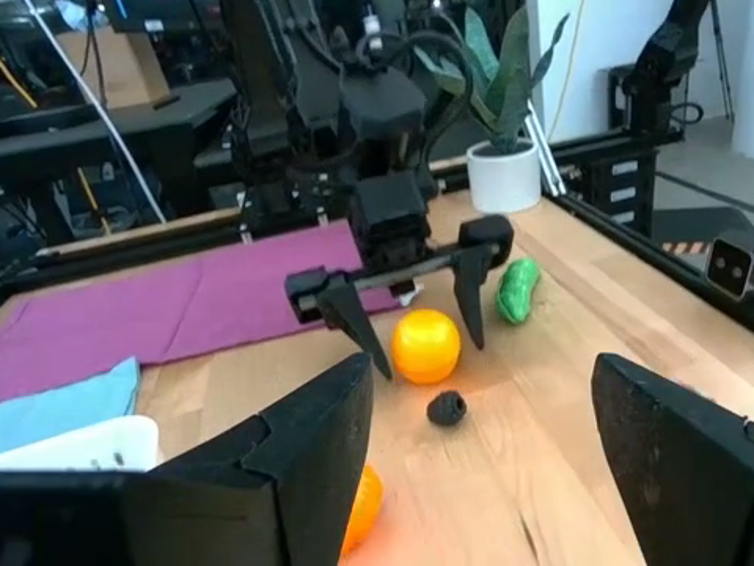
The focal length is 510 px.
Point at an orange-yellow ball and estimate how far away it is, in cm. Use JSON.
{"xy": [428, 337], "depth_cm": 37.7}
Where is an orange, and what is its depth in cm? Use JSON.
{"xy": [371, 502], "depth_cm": 27.4}
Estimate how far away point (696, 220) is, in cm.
240.9
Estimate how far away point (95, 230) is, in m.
2.21
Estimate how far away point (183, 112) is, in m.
0.99
